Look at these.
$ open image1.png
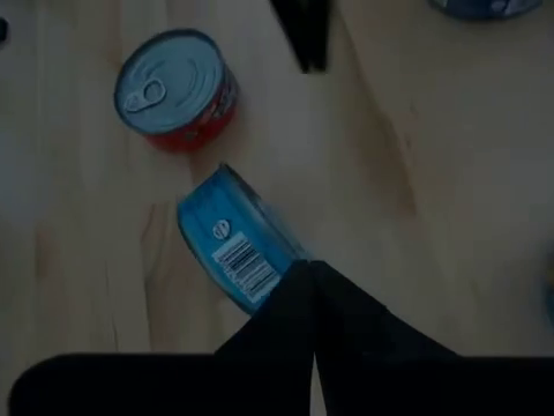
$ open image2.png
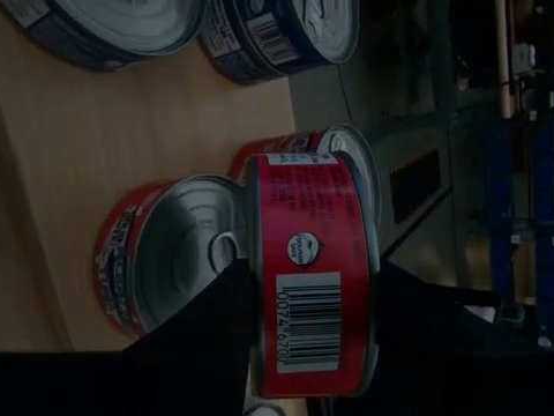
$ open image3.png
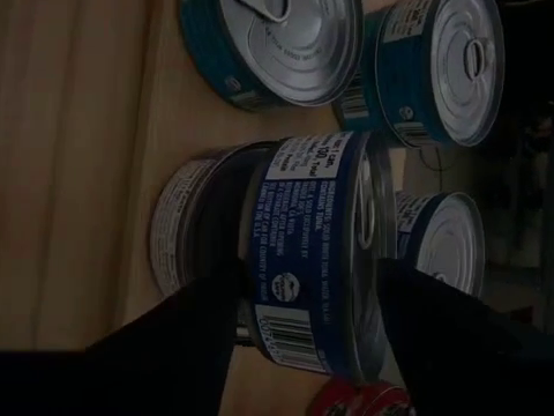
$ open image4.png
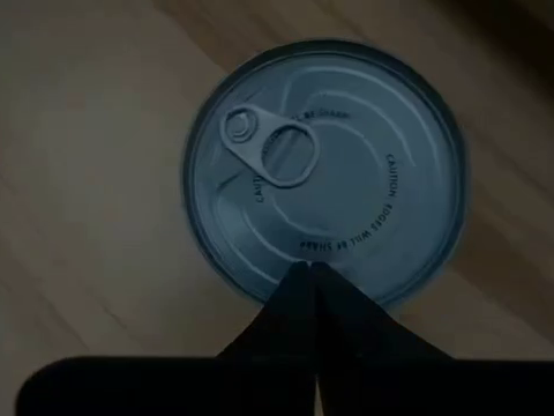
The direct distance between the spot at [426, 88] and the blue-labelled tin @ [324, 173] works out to four centimetres.
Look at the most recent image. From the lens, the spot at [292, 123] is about eleven centimetres away.
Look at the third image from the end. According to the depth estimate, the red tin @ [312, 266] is nine centimetres from the camera.
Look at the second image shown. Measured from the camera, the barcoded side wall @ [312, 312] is nine centimetres away.
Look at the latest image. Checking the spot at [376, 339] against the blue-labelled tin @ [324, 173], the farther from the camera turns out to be the blue-labelled tin @ [324, 173].
